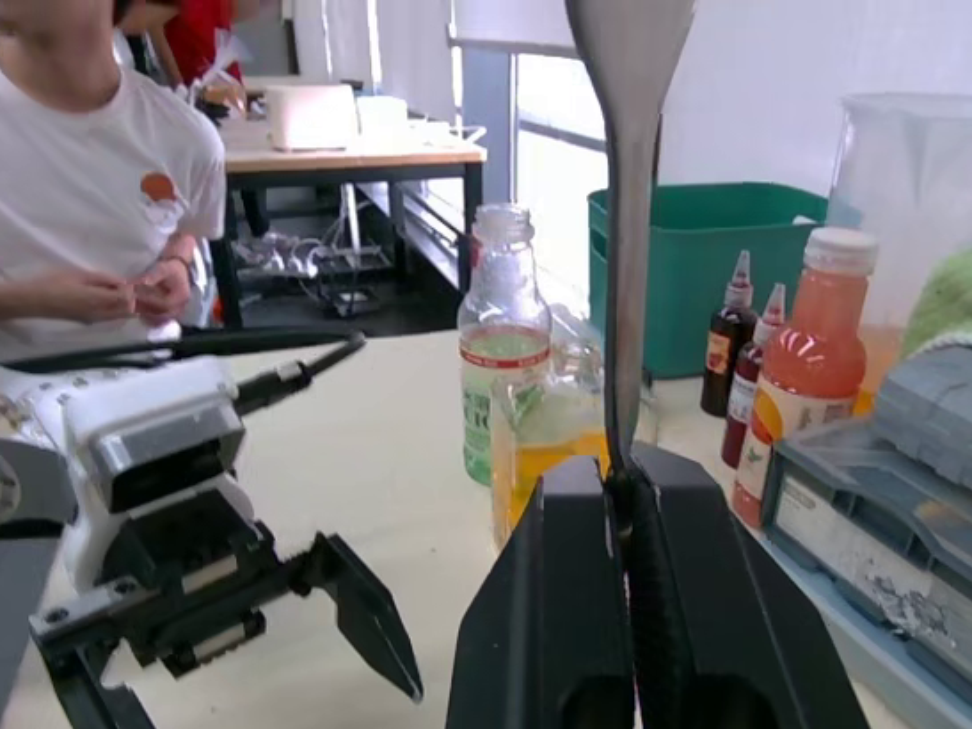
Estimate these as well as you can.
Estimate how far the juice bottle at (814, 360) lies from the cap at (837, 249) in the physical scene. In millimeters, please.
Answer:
approximately 65 mm
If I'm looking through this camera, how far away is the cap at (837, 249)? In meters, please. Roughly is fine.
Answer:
approximately 0.40 m
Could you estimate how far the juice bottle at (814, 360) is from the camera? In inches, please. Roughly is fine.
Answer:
approximately 17 in
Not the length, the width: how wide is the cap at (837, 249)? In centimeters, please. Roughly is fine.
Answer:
approximately 4 cm
